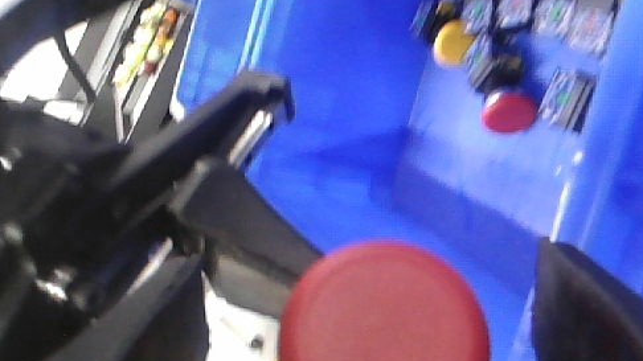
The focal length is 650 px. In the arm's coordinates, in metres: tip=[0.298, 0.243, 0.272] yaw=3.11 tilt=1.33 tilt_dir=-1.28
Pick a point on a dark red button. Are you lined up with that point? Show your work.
Dark red button: pixel (384, 353)
Going straight down, the gripper lands at: (372, 298)
Gap right in the picture ≈ 0.006 m
Gap up in the picture ≈ -0.014 m
Picture right, in the arm's axes = (cos(yaw), sin(yaw)) = (cos(3.11), sin(3.11)) = (-1.000, 0.032)
Picture up, in the arm's axes = (-sin(yaw), cos(yaw)) = (-0.032, -1.000)
Move = gap right × picture right + gap up × picture up = 0.006 × (-1.000, 0.032) + (-0.014) × (-0.032, -1.000) = (-0.006, 0.014) m
Goal = tip + move = (0.298, 0.243) + (-0.006, 0.014) = (0.292, 0.257) m
Distance to move = √((-0.006)² + 0.014²) = 0.015 m
Lined up (within 0.02 m)? 0.015 < 0.02, so yes
